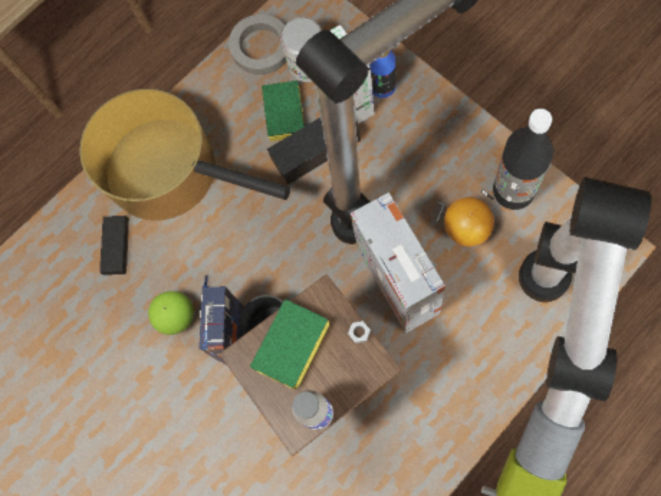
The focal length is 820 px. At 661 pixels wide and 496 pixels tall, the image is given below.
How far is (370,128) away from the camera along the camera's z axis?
1475mm

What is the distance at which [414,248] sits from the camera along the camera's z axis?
1188 millimetres

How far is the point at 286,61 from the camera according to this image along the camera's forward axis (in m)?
1.478

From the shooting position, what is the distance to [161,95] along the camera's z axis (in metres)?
1.413

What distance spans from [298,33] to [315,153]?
0.688ft

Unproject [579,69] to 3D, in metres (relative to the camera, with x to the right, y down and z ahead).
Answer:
(0.770, -0.550, 2.447)

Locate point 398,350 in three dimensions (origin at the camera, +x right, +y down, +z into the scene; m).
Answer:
(0.115, 0.170, 1.364)

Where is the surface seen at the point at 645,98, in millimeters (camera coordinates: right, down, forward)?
(963, -456, 2403)

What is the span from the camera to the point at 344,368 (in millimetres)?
1110

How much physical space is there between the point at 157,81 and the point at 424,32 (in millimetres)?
841

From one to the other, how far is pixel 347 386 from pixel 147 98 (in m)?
0.644

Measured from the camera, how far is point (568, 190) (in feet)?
4.628

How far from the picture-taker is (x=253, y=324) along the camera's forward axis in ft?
4.572

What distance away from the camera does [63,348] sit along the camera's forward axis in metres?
1.416

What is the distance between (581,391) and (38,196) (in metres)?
1.927

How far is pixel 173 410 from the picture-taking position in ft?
4.500

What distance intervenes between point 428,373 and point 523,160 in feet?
1.270
